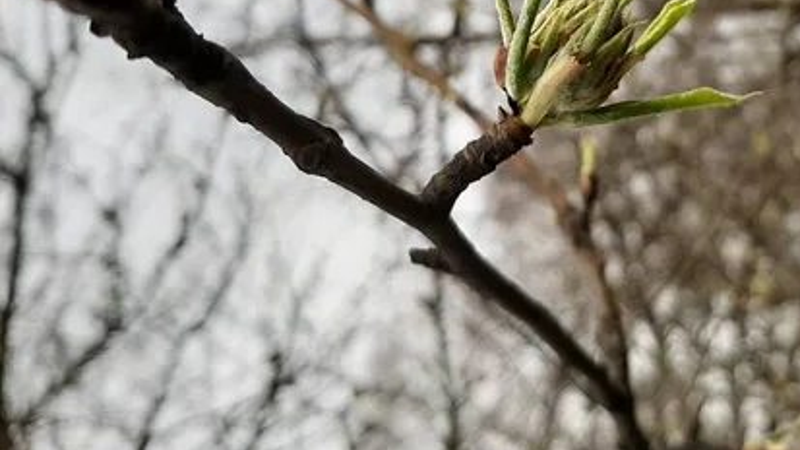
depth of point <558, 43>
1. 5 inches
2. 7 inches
2
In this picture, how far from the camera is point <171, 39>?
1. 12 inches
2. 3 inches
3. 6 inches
3
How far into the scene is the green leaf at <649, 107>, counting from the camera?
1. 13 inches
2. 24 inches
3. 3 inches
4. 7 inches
4
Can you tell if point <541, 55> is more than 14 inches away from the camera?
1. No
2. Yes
1
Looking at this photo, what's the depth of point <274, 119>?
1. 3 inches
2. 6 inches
2
